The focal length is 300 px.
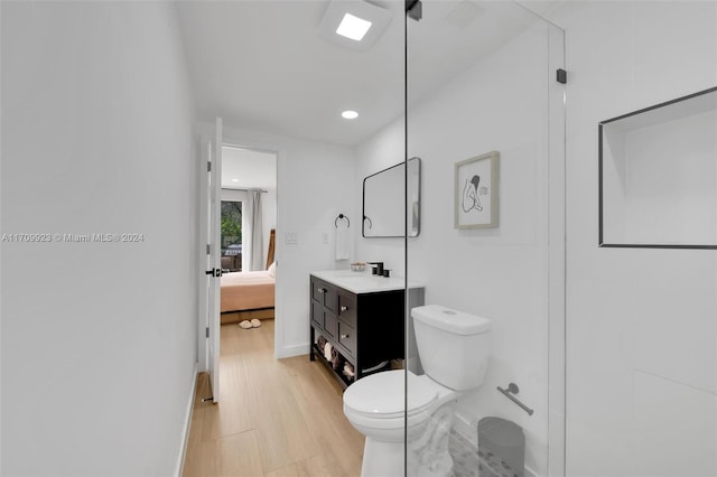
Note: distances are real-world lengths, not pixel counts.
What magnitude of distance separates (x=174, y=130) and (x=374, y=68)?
122 centimetres

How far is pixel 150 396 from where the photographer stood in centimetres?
96

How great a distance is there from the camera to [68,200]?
50cm

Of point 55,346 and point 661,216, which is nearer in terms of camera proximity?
point 55,346

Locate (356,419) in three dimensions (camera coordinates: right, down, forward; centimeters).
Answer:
(-1, 82, 137)

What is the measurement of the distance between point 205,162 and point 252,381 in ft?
6.23

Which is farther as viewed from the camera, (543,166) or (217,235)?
(217,235)

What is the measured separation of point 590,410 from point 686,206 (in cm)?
84

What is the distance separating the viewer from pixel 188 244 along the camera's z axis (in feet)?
6.77

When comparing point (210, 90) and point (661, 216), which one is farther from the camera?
point (210, 90)

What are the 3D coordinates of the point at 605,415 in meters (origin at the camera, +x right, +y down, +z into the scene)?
(0.96, 0.69, 1.19)

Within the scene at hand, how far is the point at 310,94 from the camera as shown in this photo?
225 centimetres

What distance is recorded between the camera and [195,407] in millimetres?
2166

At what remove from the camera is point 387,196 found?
2.82 metres

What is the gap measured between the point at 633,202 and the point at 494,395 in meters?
0.93

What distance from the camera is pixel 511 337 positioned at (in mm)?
1246

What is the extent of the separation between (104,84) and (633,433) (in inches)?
75.0

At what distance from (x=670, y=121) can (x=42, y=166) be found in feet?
5.55

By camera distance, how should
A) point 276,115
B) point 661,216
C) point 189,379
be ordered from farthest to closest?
point 276,115 > point 189,379 > point 661,216

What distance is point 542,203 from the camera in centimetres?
129

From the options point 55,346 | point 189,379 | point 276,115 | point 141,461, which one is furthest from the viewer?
point 276,115

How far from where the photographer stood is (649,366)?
1082mm

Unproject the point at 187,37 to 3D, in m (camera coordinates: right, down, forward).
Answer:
(-0.91, -1.07, 1.62)
